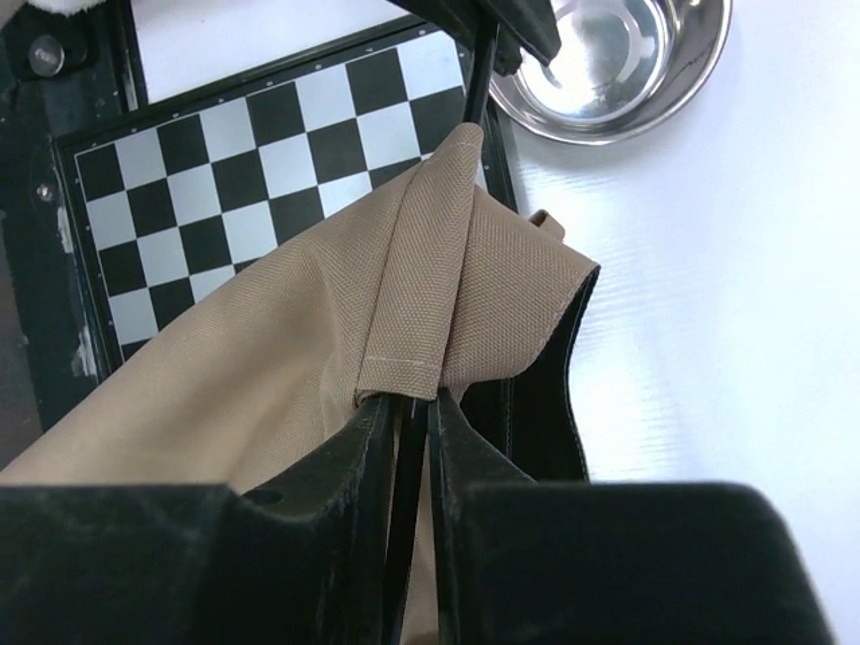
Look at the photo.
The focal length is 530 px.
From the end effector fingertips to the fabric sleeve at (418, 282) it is 1.4 inches.
